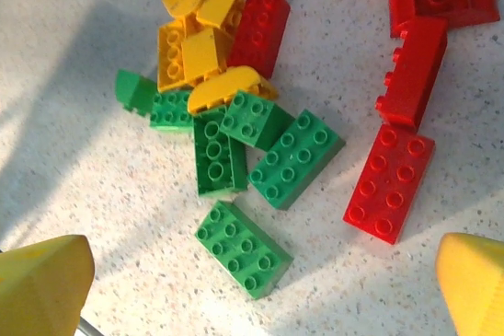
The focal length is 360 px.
Hey, in this wrist-cam shot, is the red bricks down or up from the lone green brick at column 243, row 249?
Options: down | up
Answer:
up
Going by the image alone, is the red bricks on the right or the left of the lone green brick at column 243, row 249?
Options: right | left
Answer:
right
Is the gripper opening of 6 centimetres wide enough to fit around the lone green brick at column 243, row 249?
Options: Yes | No
Answer:
Yes
